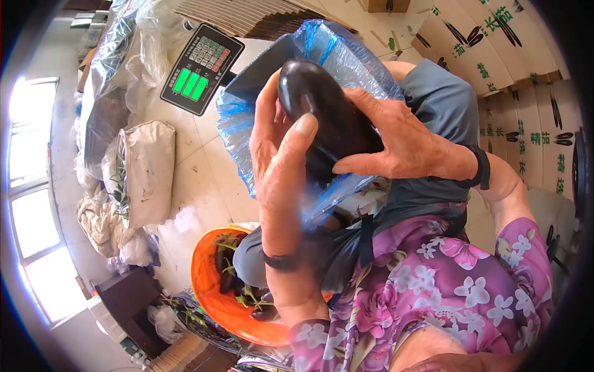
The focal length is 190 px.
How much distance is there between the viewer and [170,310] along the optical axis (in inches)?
46.82

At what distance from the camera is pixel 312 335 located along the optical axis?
7.85 inches

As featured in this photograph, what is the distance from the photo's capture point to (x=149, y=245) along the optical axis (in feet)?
3.877

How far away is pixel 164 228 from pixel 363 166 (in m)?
1.434

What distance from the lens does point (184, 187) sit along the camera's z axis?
93.2 cm

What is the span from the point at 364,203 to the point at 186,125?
94.5cm

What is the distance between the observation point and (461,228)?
0.305m

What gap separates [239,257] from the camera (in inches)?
13.39

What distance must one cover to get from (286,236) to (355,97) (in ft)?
0.590

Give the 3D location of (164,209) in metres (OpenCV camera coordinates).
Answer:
(-0.791, 0.204, 0.914)

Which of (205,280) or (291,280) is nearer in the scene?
(291,280)

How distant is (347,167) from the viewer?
0.612 feet

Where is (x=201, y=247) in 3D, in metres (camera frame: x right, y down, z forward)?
(-0.403, 0.301, 0.680)

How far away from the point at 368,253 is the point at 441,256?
173mm

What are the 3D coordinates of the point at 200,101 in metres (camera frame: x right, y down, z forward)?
(-0.275, -0.209, 0.458)

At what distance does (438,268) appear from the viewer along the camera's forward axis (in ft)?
0.607

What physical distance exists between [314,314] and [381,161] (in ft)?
0.848

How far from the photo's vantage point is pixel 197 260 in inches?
27.10

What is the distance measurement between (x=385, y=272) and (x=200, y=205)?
94.8 cm

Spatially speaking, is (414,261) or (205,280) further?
(205,280)
